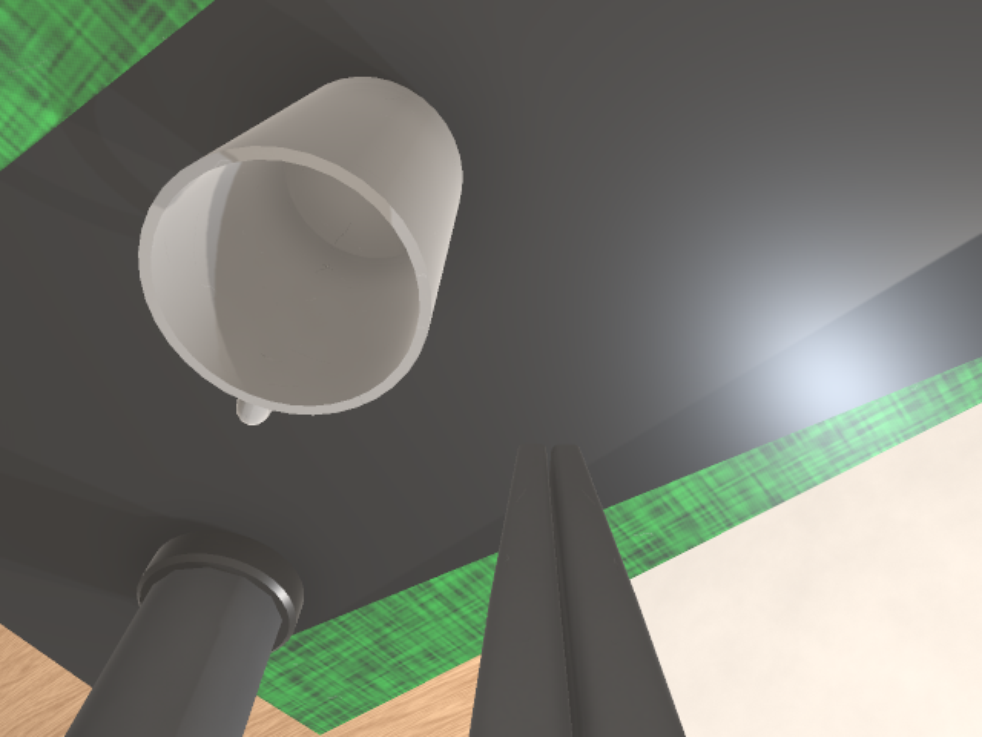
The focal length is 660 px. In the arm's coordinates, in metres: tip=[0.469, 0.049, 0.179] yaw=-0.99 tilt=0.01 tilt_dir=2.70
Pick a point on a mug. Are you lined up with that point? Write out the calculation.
Mug: at (307, 249)
Spot straight below the gripper: (530, 219)
Offset right in the picture ≈ -0.088 m
Offset up in the picture ≈ -0.008 m
Picture right, in the arm's axes = (cos(yaw), sin(yaw)) = (cos(-0.99), sin(-0.99)) = (0.549, -0.836)
Picture up, in the arm's axes = (-sin(yaw), cos(yaw)) = (0.836, 0.549)
Move = offset right * picture right + offset up * picture up = -0.088 * (0.549, -0.836) + (-0.008) * (0.836, 0.549) = (-0.055, 0.069) m
New position = tip + move = (0.469, 0.049) + (-0.055, 0.069) = (0.414, 0.118) m
Distance to move = sqrt((-0.055)^2 + 0.069^2) = 0.088 m
Lined up (within 0.02 m)? 0.088 >= 0.02, so no
